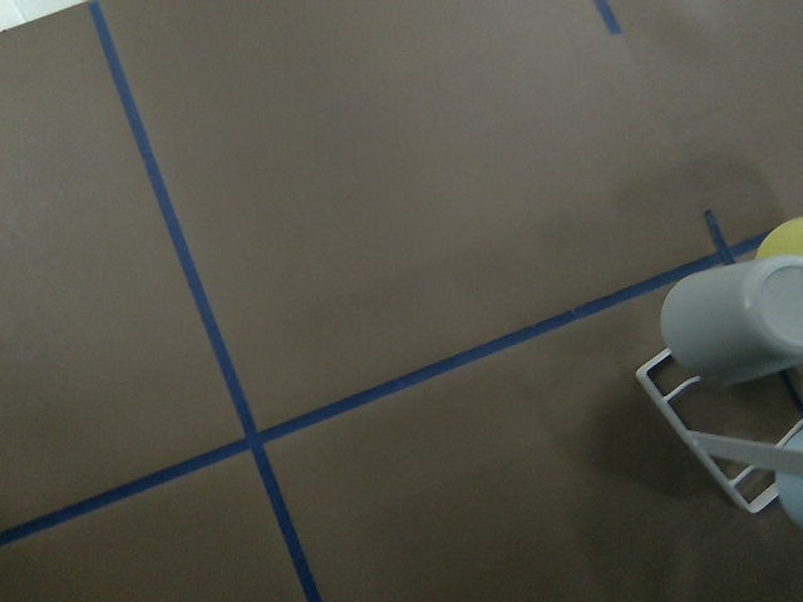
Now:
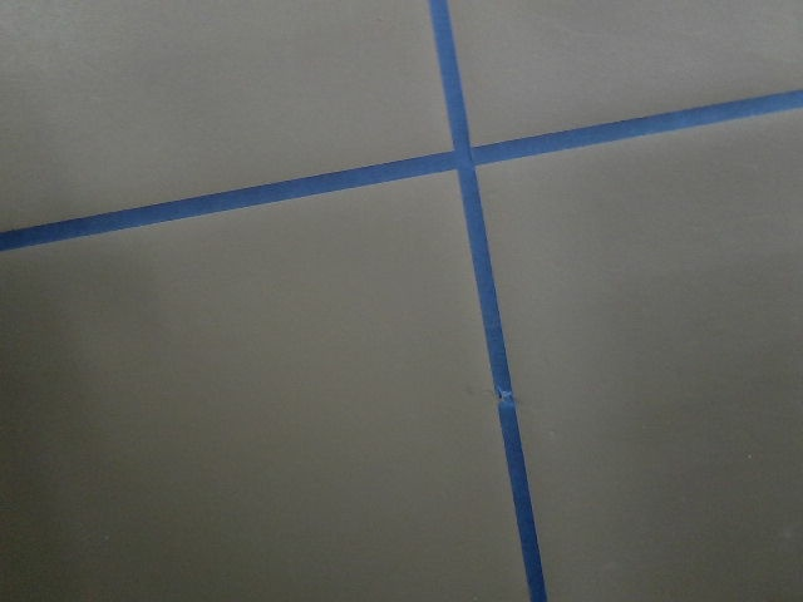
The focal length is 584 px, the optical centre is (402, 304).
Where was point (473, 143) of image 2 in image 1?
[258, 429]
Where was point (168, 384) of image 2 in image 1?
out of view
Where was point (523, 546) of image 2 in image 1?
out of view
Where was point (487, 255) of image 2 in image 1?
[282, 508]
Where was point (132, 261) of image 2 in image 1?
[26, 566]
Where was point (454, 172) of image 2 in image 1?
[249, 451]
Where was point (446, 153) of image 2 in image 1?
[241, 440]
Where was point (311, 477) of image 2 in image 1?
out of view
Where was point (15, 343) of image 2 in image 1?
out of view
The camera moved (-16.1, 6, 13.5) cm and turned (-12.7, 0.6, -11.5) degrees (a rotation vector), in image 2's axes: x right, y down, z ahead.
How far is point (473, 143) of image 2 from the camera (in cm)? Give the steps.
Match in image 1: (258, 429)
Lens distortion: small
Corrected for the turn = (258, 429) rotated by (12.7, -0.6, 11.5) degrees = (245, 268)
Parallax in x = 245 - 473 = -228 px
Pixels from centre = 245 - 402 = -157 px
Depth = (focal length × move right - pixels from centre × move ahead) / parallax = (584 × (-16.1) - (-157) × 13.5) / (-228) = (-9402.4 - (-2119.5)) / (-228) = -7282.9 / (-228) = 31.9 cm
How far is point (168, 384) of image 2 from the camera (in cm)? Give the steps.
Match in image 1: out of view, so can't triangulate
Depth by eye ≈ 32.5 cm
